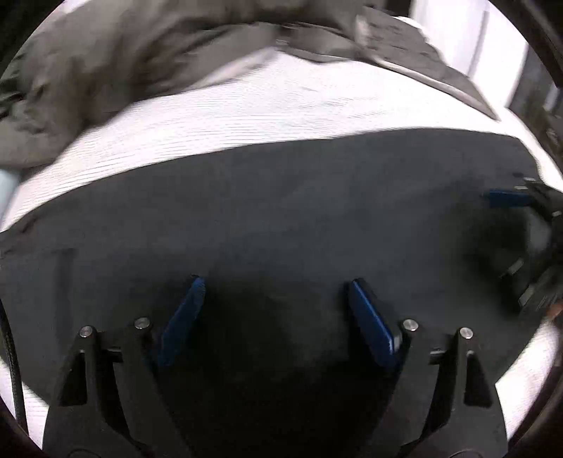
How far from the spot at pixel x=112, y=275 is the spot at pixel x=399, y=345 (mm)? 195
Quick check: how far is the spot at pixel x=195, y=359 from the spot at pixel x=374, y=310 (mm)? 103
How far is the spot at pixel x=112, y=275 from where the picture was taken (mm)? 135
